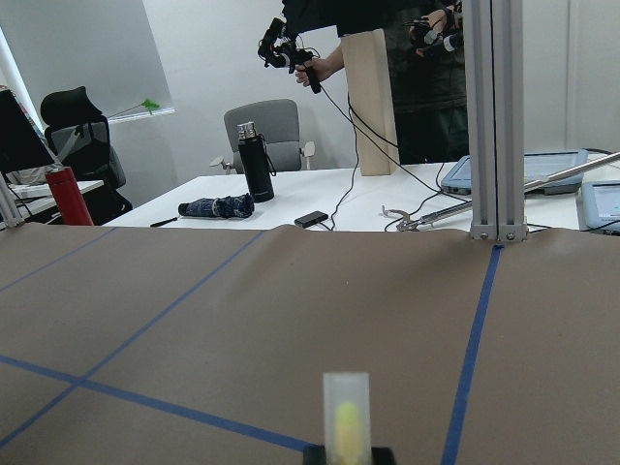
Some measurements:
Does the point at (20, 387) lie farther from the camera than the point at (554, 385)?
yes
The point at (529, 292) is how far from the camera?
19.3 inches
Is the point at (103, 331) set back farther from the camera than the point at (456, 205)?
no
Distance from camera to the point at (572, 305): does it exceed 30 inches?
no
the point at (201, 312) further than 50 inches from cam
no
